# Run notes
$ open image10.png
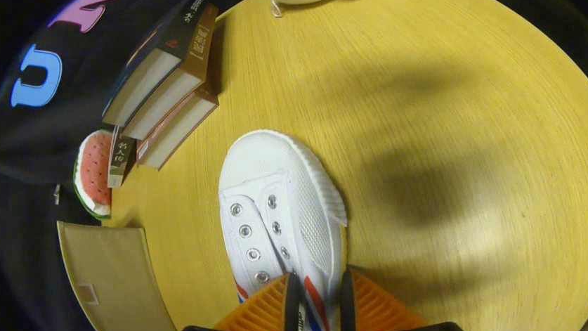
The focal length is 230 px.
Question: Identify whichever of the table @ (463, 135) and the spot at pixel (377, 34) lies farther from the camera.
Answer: spot at pixel (377, 34)

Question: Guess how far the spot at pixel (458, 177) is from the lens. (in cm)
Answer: 12.9

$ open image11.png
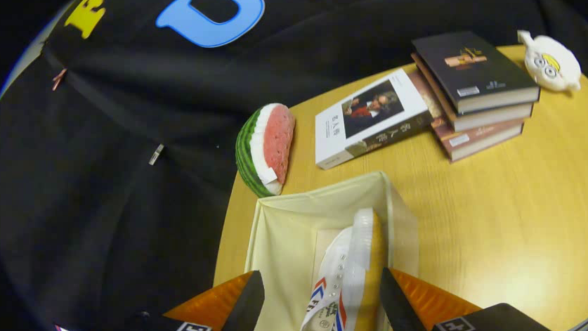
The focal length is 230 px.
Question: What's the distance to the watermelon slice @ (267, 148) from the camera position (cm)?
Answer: 55.2

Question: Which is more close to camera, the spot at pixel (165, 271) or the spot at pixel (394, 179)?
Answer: spot at pixel (394, 179)

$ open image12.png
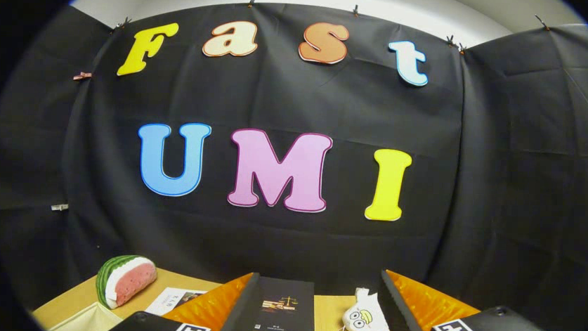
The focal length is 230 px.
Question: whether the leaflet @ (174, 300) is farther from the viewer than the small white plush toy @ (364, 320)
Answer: Yes.

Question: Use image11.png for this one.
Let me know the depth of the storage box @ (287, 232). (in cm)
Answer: 38.5

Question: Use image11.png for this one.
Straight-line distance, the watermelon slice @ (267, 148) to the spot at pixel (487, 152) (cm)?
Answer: 47.4

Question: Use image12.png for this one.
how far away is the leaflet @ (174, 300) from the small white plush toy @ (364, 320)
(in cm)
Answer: 54.1

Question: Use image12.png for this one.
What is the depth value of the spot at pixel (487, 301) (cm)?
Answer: 47.2

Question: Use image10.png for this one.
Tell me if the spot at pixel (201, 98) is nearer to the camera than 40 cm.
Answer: Yes.

